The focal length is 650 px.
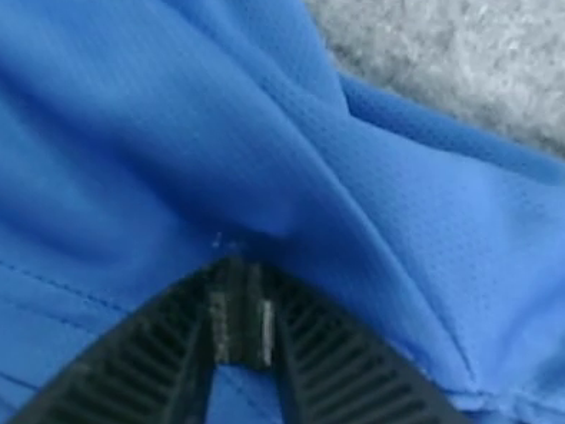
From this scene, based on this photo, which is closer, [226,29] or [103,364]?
[103,364]

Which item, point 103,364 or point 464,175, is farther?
point 464,175

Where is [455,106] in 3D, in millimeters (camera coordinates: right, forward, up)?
(37, 136, 22)

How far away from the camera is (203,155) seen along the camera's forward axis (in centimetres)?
12.3

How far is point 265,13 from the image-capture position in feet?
0.407

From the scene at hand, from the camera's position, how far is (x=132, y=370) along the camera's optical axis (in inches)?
3.81

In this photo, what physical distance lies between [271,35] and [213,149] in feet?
0.082

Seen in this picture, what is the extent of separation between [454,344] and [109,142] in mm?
76

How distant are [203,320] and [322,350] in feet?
0.069

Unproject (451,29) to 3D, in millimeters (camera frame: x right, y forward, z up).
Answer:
(36, 134, 39)

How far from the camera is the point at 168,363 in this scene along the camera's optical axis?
0.100m

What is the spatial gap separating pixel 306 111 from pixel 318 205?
18 mm

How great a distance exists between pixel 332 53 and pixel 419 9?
0.021m

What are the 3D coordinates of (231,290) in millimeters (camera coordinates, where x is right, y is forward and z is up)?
(-9, 119, -14)

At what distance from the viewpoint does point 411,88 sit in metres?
0.137

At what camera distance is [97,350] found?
0.099 m

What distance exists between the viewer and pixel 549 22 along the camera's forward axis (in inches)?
5.17

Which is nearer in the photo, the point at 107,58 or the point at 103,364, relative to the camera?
the point at 103,364

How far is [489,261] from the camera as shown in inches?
4.79

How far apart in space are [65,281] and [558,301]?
97 millimetres

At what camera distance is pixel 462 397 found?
0.415 feet
